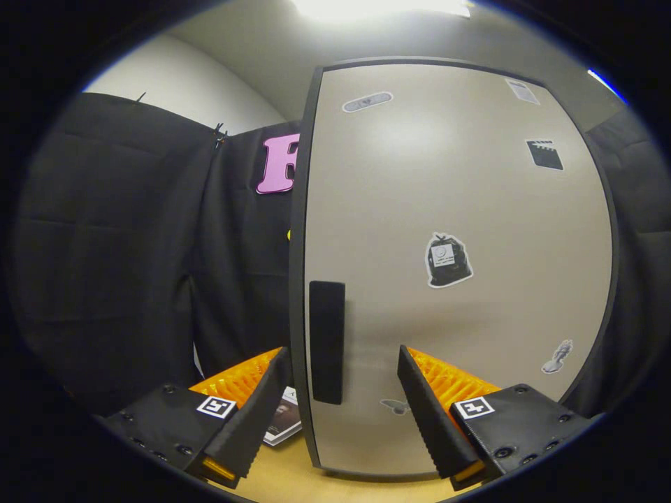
**Compute the depth of the spot at pixel (474, 169) in camera coordinates.**
That's 173 mm.

**Say the depth of the spot at pixel (501, 308).**
It's about 161 mm away.

**What's the distance between the spot at pixel (443, 128) and the spot at pixel (365, 138)?**
They're about 87 mm apart.

**Verify: the spot at pixel (198, 281) has smaller depth from the camera than the spot at pixel (397, 420).**
no

**How far back from the lens is the spot at pixel (365, 138)?**
Depth: 211 mm.

**How much distance separates the camera from the spot at pixel (443, 128)?**
I'd say 183 mm.

